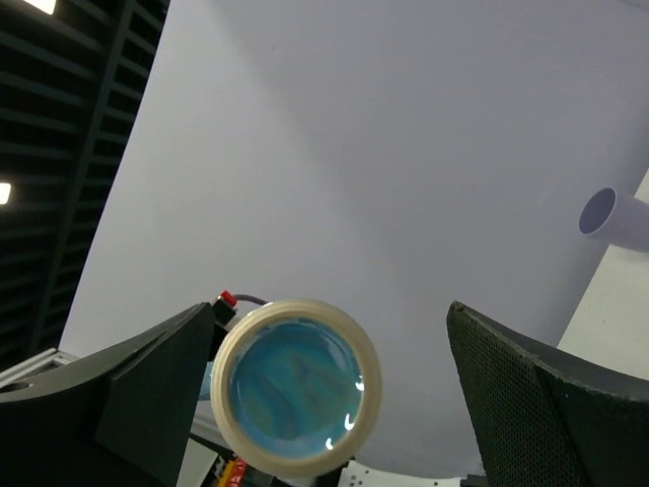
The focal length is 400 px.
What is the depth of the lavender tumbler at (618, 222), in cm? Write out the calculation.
Real size ≈ 7.3 cm
Endpoints: (611, 244), (627, 195)
Apparent size = √((627 - 611)² + (244 - 195)²) = 52 px
Depth = focal length × real size / apparent size = 400 × 7.3 / 52 = 56.2 cm
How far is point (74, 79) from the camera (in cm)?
265.3
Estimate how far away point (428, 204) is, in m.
0.753
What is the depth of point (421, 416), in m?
0.813
